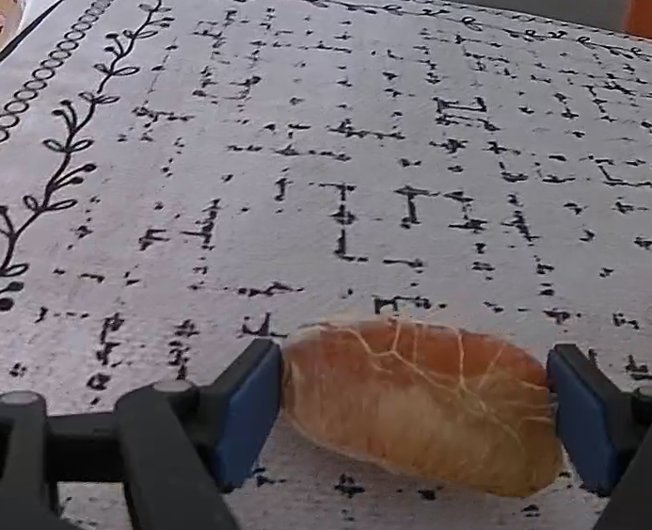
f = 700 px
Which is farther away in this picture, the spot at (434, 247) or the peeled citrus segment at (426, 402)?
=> the spot at (434, 247)
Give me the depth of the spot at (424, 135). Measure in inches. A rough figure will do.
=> 12 in
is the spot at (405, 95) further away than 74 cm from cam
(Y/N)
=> N
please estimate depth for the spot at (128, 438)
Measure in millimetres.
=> 89 mm
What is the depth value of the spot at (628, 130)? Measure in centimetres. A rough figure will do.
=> 32 cm
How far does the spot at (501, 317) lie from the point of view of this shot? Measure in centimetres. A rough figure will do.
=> 21 cm
